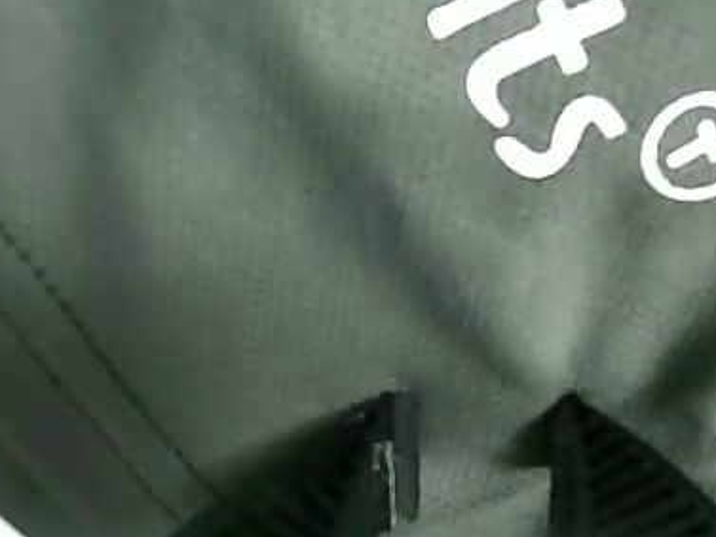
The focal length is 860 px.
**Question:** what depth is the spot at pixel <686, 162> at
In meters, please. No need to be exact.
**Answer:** 0.10

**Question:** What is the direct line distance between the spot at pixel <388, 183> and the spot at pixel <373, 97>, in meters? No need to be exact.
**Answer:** 0.01

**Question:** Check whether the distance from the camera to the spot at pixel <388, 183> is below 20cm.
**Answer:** yes

